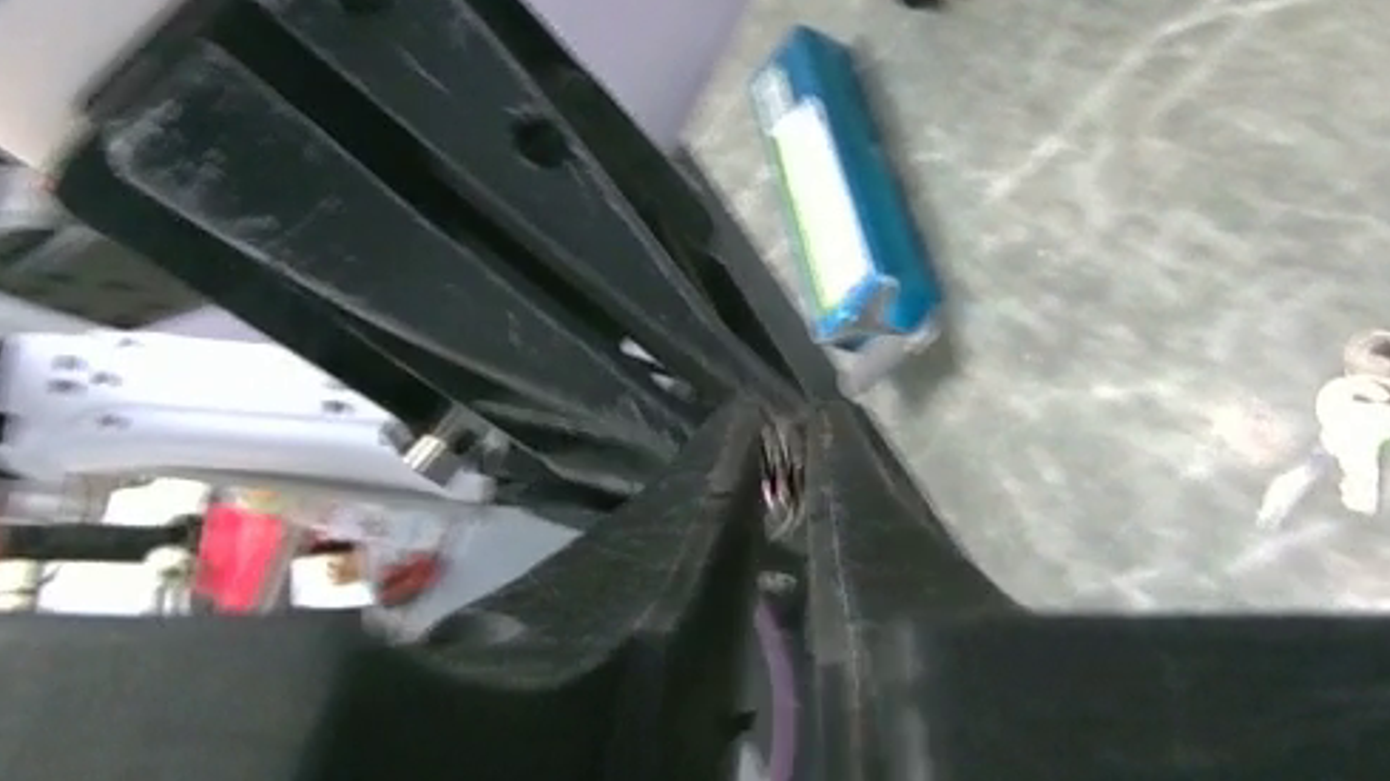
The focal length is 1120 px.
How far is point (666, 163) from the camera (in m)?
0.225
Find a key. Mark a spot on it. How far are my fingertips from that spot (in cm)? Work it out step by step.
Where the fingertips would meet: at (784, 419), depth ≈ 14.9 cm
Key: at (1357, 413), depth ≈ 34.7 cm
Forward = object depth − fingertip depth = 34.7 − 14.9 = 19.8 cm
Right of the fingertips ≈ 17.1 cm
Down from the fingertips ≈ 2.3 cm
Total distance = √(forward² + right² + down²) = √(19.8² + 17.1² + 2.3²) = 26.3 cm
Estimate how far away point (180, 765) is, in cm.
3.3
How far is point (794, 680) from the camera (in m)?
0.519
